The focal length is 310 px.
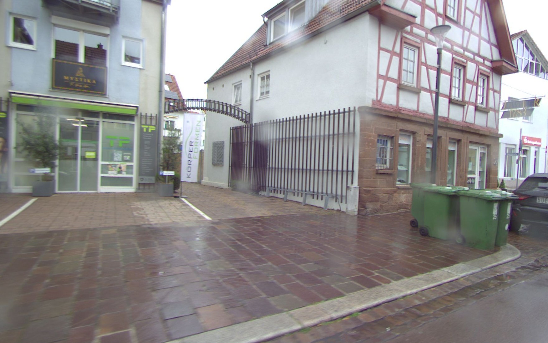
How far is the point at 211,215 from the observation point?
780cm

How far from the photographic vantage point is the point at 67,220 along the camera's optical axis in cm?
669

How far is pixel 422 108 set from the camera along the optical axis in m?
10.6

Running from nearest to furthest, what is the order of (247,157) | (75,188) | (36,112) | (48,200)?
(48,200) < (36,112) < (75,188) < (247,157)

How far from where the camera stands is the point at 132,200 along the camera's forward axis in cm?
959

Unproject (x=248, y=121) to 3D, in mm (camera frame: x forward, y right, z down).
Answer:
(13685, -1118, -2139)

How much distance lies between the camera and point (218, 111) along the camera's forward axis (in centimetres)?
1622

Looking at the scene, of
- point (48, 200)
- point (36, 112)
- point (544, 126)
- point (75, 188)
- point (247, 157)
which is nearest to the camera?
point (48, 200)

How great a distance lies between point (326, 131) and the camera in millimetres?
9962

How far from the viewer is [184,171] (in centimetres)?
1089

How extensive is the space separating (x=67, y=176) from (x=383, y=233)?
11.0m

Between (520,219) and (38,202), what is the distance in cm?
1249

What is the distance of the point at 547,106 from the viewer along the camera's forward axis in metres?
32.5

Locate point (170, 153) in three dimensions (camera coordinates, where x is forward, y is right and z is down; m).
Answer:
(11.26, -3.78, -0.62)

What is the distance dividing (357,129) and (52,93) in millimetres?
10008

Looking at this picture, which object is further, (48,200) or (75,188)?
(75,188)

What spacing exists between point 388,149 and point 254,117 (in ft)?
20.0

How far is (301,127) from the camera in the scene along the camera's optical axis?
430 inches

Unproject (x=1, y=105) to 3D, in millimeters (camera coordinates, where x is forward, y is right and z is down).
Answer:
(9949, -8747, -2031)

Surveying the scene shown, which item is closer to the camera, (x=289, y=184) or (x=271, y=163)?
(x=289, y=184)

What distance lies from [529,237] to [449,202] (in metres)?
2.46

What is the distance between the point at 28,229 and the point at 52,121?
6.03 m

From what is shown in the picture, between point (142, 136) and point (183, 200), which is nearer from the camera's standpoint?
point (183, 200)
